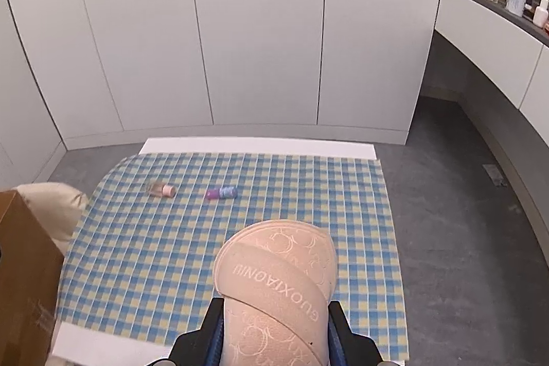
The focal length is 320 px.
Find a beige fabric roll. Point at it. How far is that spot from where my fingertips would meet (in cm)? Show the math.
Where the fingertips would meet: pixel (274, 315), depth ≈ 12.9 cm
Beige fabric roll: pixel (274, 273), depth ≈ 10.4 cm
Ahead = object depth - fingertip depth = 10.4 - 12.9 = -2.5 cm
Right of the fingertips ≈ 0.0 cm
Down from the fingertips ≈ -2.2 cm
Straight-line distance = √(ahead² + right² + down²) = √((-2.5)² + 0.0² + (-2.2)²) = 3.3 cm
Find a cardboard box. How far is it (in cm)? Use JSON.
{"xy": [8, 310], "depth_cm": 35.3}
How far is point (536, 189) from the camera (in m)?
1.07
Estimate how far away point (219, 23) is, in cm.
101.0
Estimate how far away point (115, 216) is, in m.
0.58
